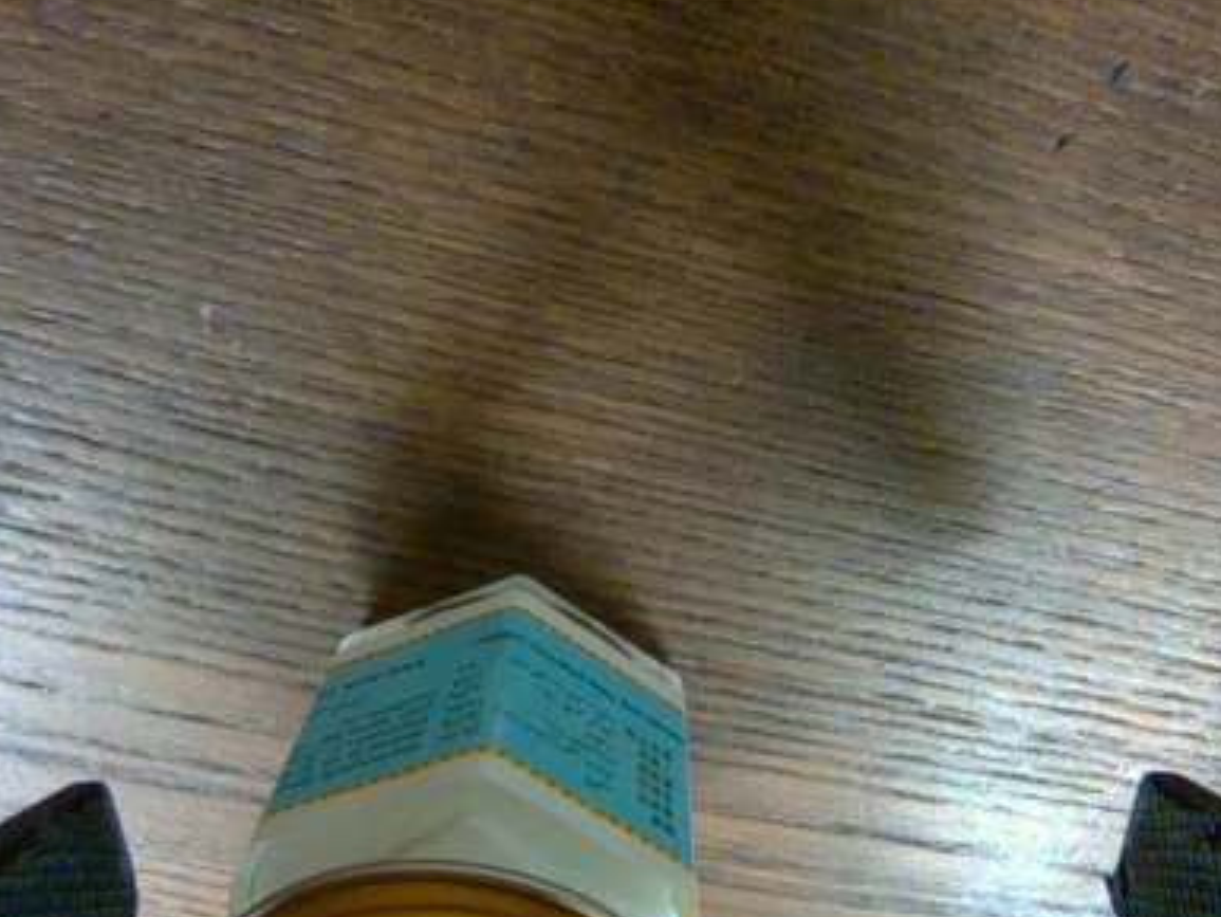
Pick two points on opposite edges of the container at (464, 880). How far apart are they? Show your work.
True span ≈ 3.7 cm
Edge pixels: (267, 809), (689, 809)
Span in the image = 689 − 267 = 422 px
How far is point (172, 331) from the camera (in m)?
0.103
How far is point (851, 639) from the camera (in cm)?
11.8
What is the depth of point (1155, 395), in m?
0.105
